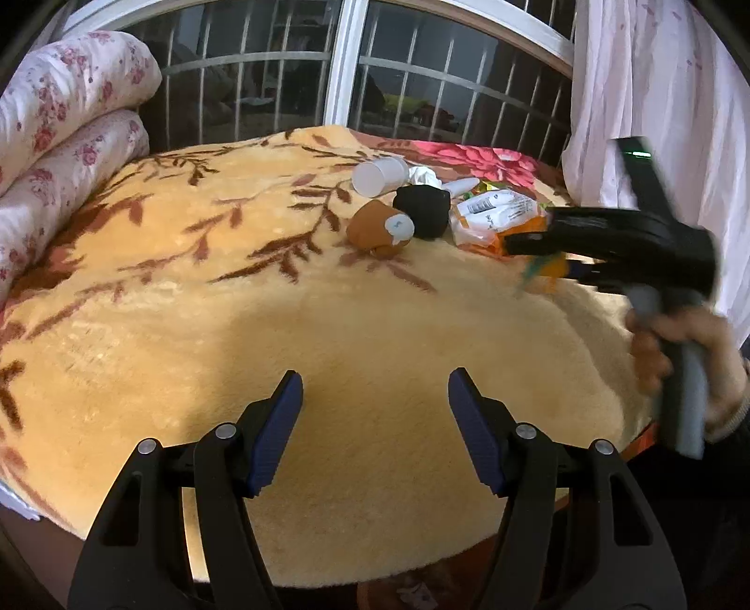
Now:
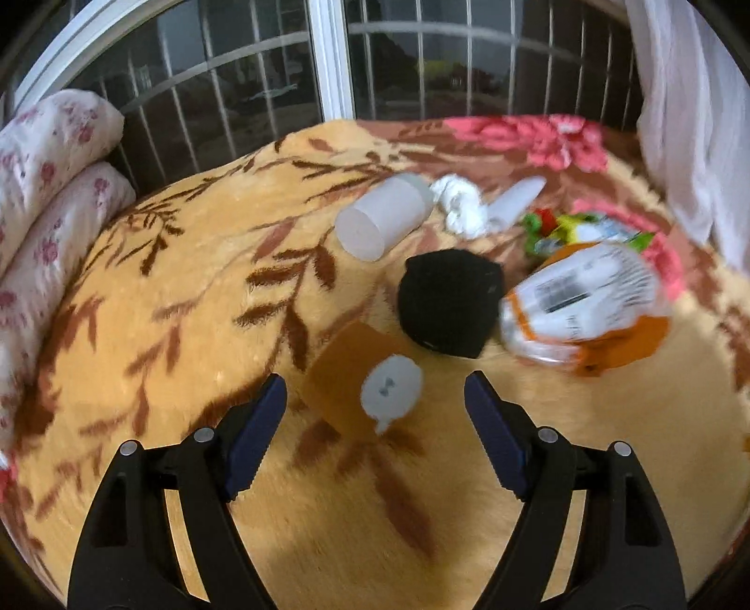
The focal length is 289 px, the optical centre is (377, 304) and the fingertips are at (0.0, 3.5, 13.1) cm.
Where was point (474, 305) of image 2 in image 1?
[436, 209]
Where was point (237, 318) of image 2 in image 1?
[290, 206]
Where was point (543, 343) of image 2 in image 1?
[473, 230]
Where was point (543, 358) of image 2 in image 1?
[474, 237]
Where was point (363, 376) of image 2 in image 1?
[385, 218]
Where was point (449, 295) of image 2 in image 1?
[423, 204]
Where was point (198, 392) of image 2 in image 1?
[261, 236]
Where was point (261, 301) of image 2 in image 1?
[305, 201]
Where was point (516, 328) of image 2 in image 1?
[458, 224]
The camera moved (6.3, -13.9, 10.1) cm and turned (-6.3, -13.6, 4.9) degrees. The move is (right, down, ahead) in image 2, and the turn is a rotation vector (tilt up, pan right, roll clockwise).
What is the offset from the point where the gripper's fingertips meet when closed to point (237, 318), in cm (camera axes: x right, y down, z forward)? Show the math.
In image 1: (290, 206)
Lens distortion: too large to triangulate
Depth ≈ 18.7 cm
Right of the camera ≈ -9.8 cm
Down from the camera ≈ 1.0 cm
From the fingertips = (right, down, depth) − fingertips = (-9.8, 1.0, 18.7) − (0.0, 3.5, 13.1) = (-9.8, -2.5, 5.6) cm
Between the fingers? no
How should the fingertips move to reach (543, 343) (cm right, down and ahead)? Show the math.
In image 1: (473, 230)
Lens distortion: too large to triangulate
Depth ≈ 14.0 cm
Right of the camera ≈ 9.2 cm
Down from the camera ≈ 2.1 cm
From the fingertips = (right, down, depth) − fingertips = (9.2, 2.1, 14.0) − (0.0, 3.5, 13.1) = (9.2, -1.4, 0.9) cm
Between the fingers? no
